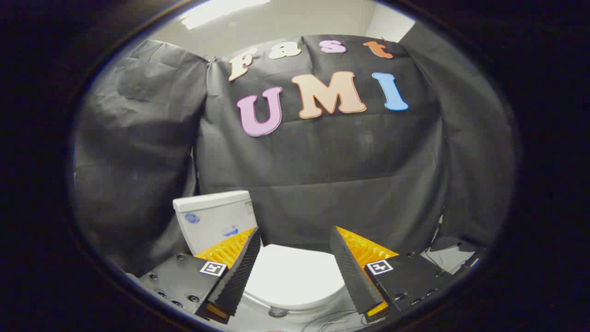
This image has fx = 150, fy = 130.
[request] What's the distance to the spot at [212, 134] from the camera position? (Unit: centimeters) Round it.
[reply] about 84 centimeters
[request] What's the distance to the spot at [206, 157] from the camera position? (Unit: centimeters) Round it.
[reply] about 84 centimeters
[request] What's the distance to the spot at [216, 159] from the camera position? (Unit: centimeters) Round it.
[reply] about 84 centimeters
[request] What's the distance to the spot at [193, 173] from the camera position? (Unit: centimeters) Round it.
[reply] about 80 centimeters
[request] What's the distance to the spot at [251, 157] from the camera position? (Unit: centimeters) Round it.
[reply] about 80 centimeters
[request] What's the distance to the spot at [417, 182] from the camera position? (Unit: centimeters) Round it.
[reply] about 61 centimeters
